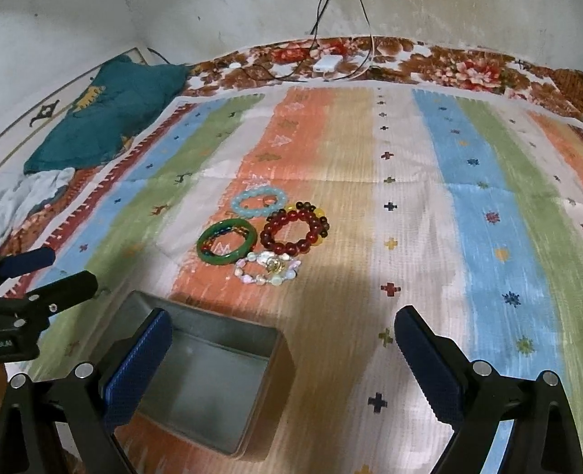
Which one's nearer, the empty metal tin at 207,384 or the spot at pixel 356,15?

empty metal tin at 207,384

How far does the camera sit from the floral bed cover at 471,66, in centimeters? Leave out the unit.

63.4

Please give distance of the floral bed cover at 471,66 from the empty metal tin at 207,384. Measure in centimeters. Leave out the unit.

102.9

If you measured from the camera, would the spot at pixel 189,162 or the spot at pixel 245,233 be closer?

spot at pixel 245,233

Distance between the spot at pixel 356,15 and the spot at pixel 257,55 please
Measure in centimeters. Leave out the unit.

40.6

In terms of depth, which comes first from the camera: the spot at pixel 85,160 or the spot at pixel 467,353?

spot at pixel 467,353

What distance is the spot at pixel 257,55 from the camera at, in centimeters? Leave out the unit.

90.3

